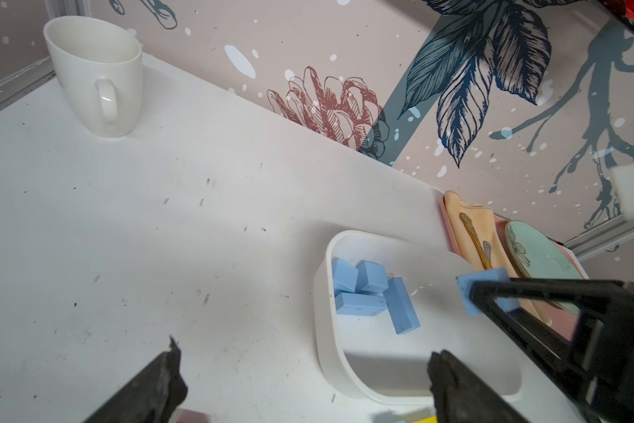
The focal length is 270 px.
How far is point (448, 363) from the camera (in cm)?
8.4
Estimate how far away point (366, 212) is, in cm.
45.2
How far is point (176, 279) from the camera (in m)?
0.273
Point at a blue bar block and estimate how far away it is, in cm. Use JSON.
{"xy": [405, 320], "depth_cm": 32.5}
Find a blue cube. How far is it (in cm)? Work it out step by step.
Pixel: (345, 272)
Edges: (345, 261), (345, 291)
Span in pixels = 291 - 261 = 30 px
Physical span ≈ 3.4 cm
Distance = focal length * physical span / span in pixels = 270 * 3.4 / 30 = 30.6 cm
